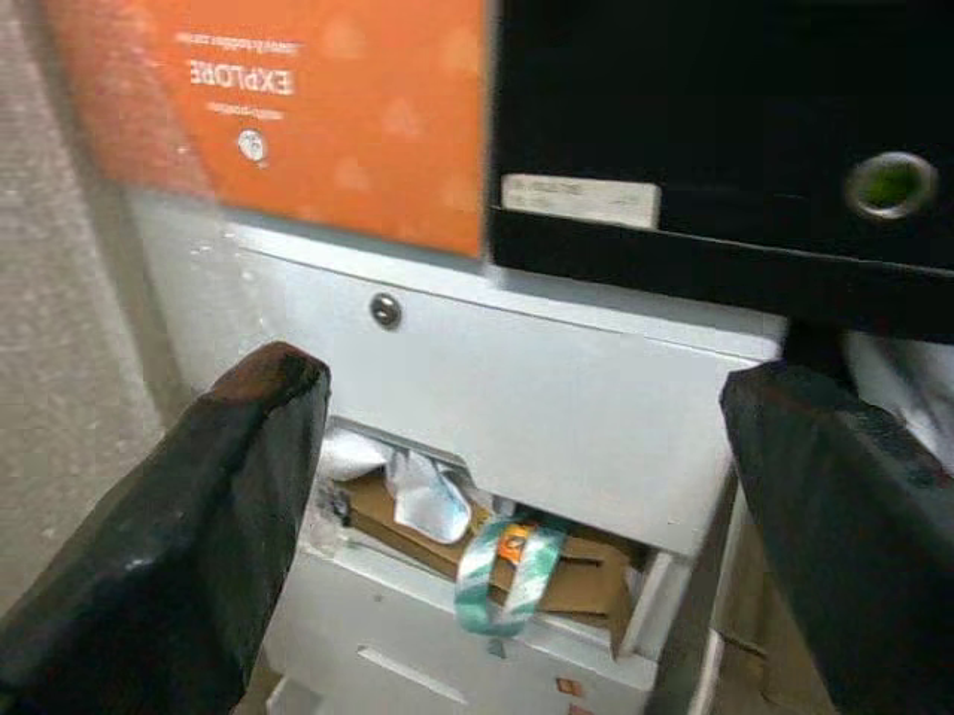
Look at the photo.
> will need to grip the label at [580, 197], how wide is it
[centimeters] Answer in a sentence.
For the label at [580, 197], the width is 1.8 cm.
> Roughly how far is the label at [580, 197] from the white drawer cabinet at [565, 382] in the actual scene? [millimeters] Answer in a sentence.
A string stretched from the label at [580, 197] to the white drawer cabinet at [565, 382] would measure 110 mm.
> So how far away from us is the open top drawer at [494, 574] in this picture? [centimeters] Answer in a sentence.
The distance from the camera to the open top drawer at [494, 574] is 44.0 cm.
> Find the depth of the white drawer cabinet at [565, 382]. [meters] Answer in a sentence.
The white drawer cabinet at [565, 382] appears at a camera distance of 0.338 m.
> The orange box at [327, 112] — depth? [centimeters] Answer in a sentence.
In this image, the depth of the orange box at [327, 112] is roughly 29.9 cm.
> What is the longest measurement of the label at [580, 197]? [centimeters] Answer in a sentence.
A ruler laid along the label at [580, 197] would read about 7.1 cm.
